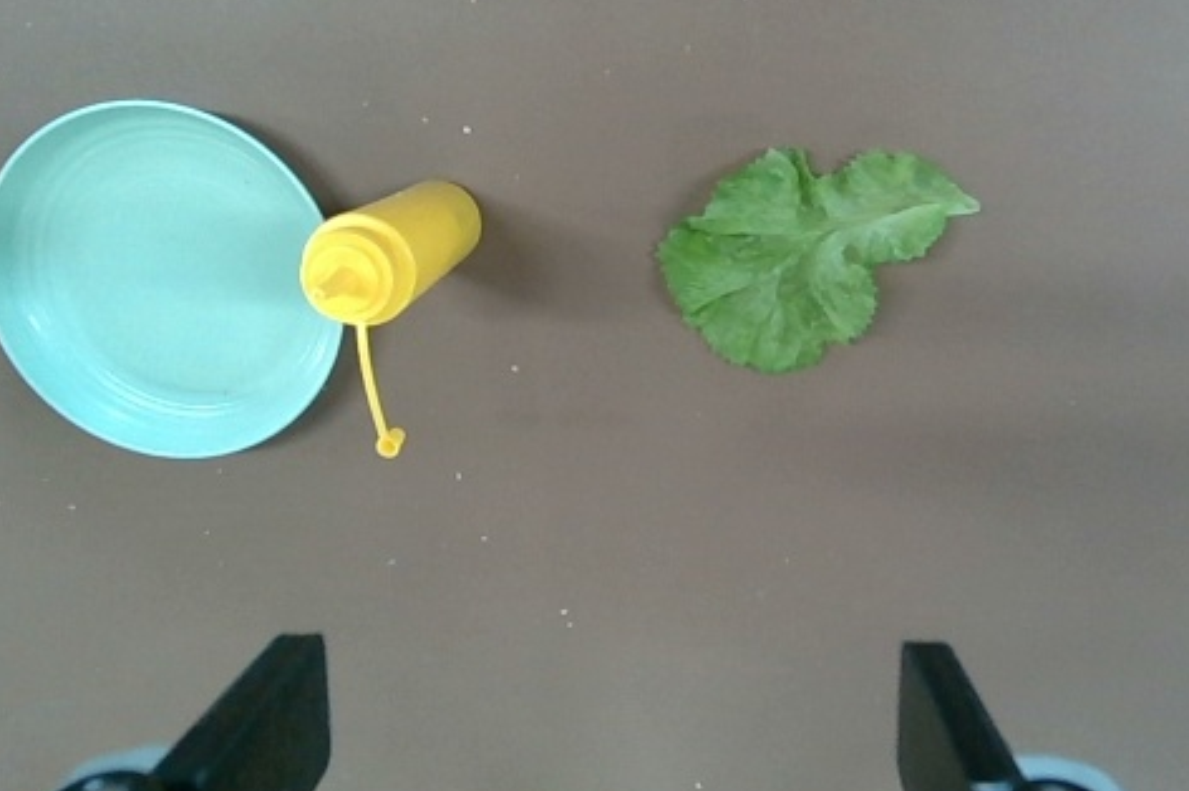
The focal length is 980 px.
1. Sweeping your eyes right to left across the picture, which one do you see second, the mustard bottle located at <391, 255> or the lettuce leaf?
The mustard bottle
2. From the camera's view, which of right or left makes the statement 'the lettuce leaf lies to the ___ of the mustard bottle located at <391, 255>' true?
Right
